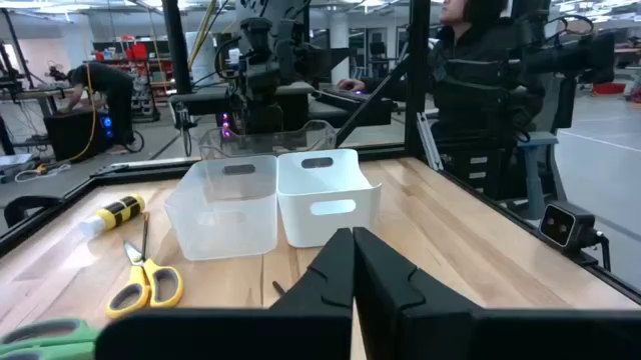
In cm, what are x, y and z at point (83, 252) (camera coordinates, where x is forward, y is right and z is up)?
(45.6, -34.1, -9.8)

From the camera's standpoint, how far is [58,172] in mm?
3790

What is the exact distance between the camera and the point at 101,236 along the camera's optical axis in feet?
1.63

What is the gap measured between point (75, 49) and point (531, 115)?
18.192ft

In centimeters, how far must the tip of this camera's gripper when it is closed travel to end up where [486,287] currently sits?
30.5

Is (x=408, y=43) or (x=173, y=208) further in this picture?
(x=408, y=43)

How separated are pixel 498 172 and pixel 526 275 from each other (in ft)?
1.77

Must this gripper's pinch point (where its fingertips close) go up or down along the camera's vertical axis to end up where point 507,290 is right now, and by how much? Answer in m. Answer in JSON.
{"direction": "down", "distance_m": 0.094}

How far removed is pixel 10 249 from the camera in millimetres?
470

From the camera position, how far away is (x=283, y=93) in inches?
41.15

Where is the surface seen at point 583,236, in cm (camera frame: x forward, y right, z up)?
(37.3, 30.1, -6.2)

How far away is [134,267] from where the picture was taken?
0.40 metres

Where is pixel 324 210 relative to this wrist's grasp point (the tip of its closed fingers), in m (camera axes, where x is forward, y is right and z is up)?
(0.305, -0.010, -0.015)

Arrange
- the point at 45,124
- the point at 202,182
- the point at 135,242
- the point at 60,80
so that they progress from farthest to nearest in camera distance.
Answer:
the point at 60,80
the point at 45,124
the point at 202,182
the point at 135,242

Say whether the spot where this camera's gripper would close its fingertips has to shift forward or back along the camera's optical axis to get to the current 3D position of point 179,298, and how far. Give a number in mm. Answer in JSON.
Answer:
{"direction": "forward", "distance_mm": 241}

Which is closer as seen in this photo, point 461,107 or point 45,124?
point 461,107

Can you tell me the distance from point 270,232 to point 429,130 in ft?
1.64

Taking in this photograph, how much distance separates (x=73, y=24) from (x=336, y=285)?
19.066 feet

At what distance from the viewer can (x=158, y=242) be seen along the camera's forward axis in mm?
474

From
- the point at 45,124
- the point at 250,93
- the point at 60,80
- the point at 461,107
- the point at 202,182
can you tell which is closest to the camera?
the point at 202,182

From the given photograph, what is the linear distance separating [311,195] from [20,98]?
5.45m

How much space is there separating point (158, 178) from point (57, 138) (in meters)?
4.51

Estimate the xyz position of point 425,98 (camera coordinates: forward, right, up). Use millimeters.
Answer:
(754, 236, 198)

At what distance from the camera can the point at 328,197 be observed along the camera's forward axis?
397 mm

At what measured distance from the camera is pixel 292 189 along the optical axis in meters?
0.58

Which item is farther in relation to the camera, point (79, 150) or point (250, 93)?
point (79, 150)

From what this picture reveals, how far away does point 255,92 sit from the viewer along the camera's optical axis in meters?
0.66
